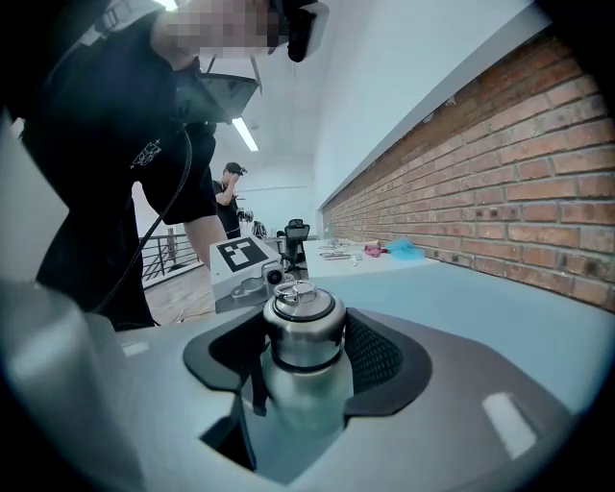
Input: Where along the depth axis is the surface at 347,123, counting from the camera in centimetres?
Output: 105.1
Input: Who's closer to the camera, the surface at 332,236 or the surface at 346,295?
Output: surface at 346,295
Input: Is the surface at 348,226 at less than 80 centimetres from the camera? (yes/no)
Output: no
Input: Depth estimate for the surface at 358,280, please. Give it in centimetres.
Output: 46.1
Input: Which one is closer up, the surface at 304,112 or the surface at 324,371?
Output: surface at 324,371
